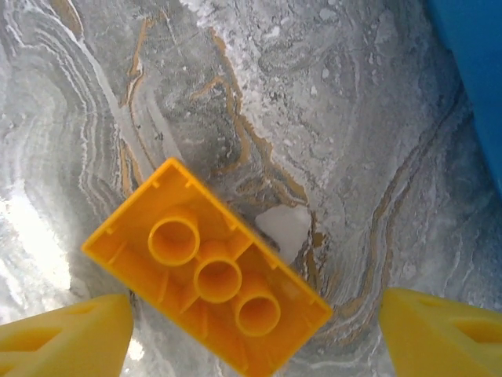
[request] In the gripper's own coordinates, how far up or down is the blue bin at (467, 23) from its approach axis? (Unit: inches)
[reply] 3.0 inches up
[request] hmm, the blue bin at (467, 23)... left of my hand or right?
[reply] right
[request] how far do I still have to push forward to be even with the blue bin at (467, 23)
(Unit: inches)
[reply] roughly 0.6 inches
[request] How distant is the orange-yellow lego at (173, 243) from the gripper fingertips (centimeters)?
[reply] roughly 3.3 centimeters
